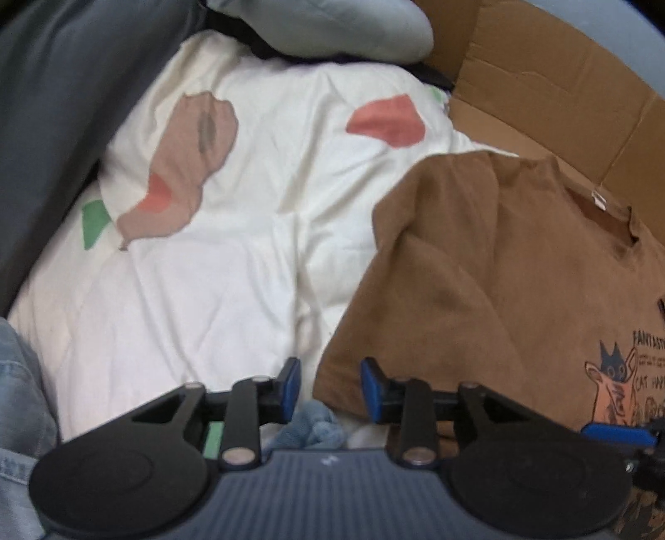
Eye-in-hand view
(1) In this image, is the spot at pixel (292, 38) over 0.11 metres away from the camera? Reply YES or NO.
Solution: YES
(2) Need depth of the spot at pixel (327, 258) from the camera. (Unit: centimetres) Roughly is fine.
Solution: ~20 centimetres
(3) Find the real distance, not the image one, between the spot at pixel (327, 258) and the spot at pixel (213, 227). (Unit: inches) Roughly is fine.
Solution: ~4 inches
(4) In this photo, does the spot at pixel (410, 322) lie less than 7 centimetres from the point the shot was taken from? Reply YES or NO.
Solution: NO
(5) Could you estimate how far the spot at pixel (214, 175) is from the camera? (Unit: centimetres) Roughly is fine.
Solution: ~22 centimetres
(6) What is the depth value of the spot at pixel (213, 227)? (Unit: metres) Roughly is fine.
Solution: ~0.22 metres
